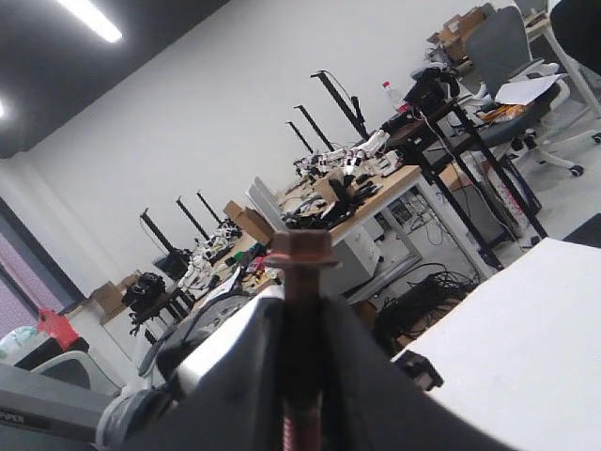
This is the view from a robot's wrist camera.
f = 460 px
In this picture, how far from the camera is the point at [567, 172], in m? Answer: 2.696 m.
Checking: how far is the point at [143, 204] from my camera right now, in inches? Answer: 199.8 in.
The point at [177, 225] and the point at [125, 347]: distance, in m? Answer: 1.334 m.
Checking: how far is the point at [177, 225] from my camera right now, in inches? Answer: 199.8 in.
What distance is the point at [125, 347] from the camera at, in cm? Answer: 449.3 cm.
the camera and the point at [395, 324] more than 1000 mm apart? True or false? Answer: True.
